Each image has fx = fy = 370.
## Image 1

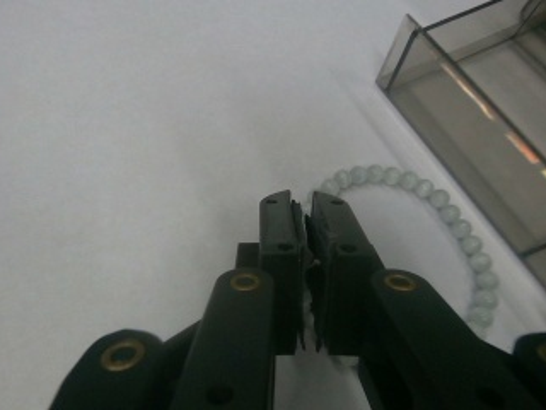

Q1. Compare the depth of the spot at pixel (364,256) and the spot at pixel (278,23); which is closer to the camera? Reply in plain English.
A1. Weighing the spot at pixel (364,256) against the spot at pixel (278,23) for camera distance, the nearer is the spot at pixel (364,256).

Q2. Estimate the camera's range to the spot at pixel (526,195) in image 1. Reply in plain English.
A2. From where the picture was taken, the spot at pixel (526,195) in image 1 is about 10.6 cm away.

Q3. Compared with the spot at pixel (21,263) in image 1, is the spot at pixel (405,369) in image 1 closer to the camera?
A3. yes

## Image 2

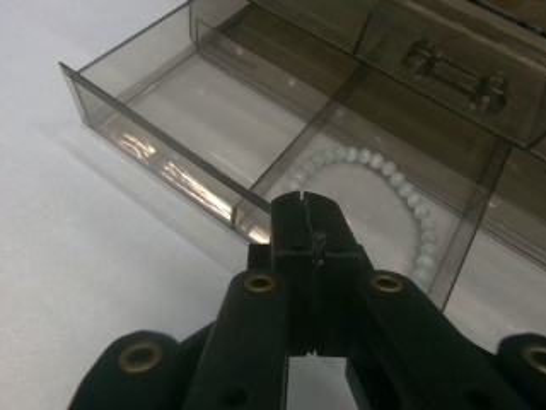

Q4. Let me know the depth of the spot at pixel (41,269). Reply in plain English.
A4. The z-distance from the camera to the spot at pixel (41,269) is 11.9 cm.

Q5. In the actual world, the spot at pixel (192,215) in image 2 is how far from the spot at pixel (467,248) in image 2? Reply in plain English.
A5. The distance from the spot at pixel (192,215) in image 2 to the spot at pixel (467,248) in image 2 is 11.0 cm.

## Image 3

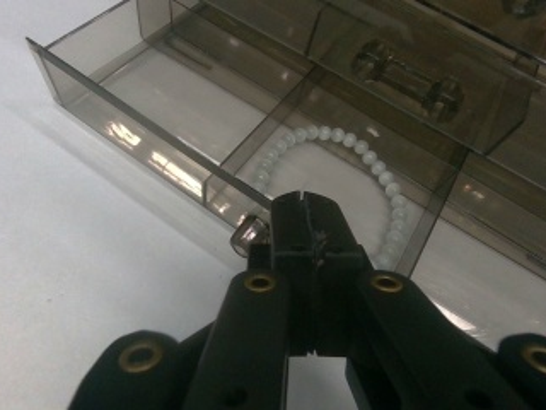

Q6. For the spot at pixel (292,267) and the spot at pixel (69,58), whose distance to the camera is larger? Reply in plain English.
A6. Given the spot at pixel (292,267) and the spot at pixel (69,58), the farther one from the lens is the spot at pixel (69,58).

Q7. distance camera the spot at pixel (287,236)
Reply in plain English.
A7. In camera coordinates, the spot at pixel (287,236) has a depth of 8.2 cm.

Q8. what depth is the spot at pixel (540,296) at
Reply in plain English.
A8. The picture puts the spot at pixel (540,296) at a depth of 14.7 cm.

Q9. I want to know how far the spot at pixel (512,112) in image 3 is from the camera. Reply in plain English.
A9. The range from the camera to the spot at pixel (512,112) in image 3 is 11.2 cm.

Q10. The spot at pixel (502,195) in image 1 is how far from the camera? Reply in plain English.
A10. The spot at pixel (502,195) in image 1 appears at a camera distance of 11.4 cm.

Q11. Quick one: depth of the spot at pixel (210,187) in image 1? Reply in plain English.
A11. The distance between the camera and the spot at pixel (210,187) in image 1 comes out to 11.9 cm.

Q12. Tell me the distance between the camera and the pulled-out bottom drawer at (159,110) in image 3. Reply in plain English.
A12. The distance from the camera to the pulled-out bottom drawer at (159,110) in image 3 is 15.9 cm.

